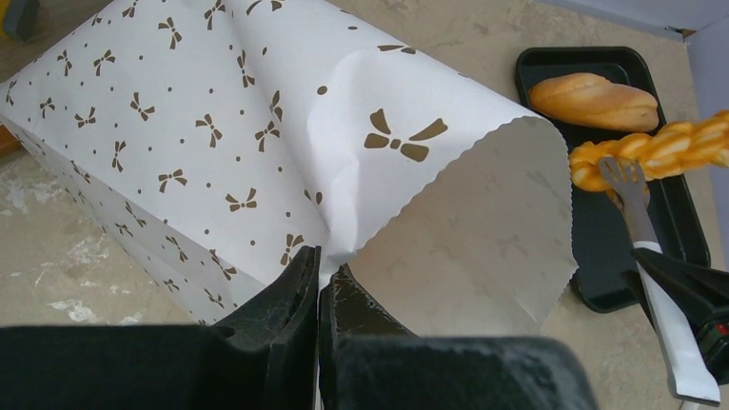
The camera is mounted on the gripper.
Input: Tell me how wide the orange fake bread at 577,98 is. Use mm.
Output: About 65mm across.
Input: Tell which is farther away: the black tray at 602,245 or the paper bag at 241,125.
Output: The black tray is more distant.
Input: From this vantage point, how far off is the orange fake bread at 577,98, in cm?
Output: Approximately 51.0cm.
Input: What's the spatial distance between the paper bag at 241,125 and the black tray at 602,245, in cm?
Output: 51.8cm or so.
